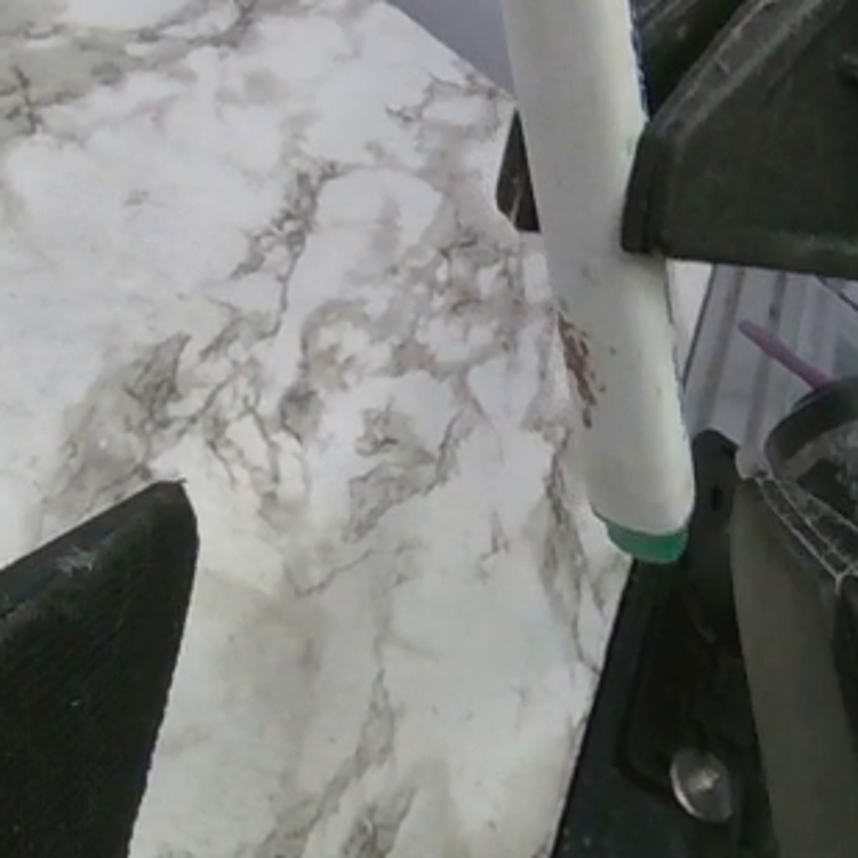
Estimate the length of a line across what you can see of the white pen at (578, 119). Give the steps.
True span ~ 1.1 cm
Edges: (526, 128), (641, 109)
Span in the image = sqrt((641 - 526)**2 + (128 - 109)**2) = 117 px
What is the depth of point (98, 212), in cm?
46.9
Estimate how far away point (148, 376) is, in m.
0.44
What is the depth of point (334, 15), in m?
0.64
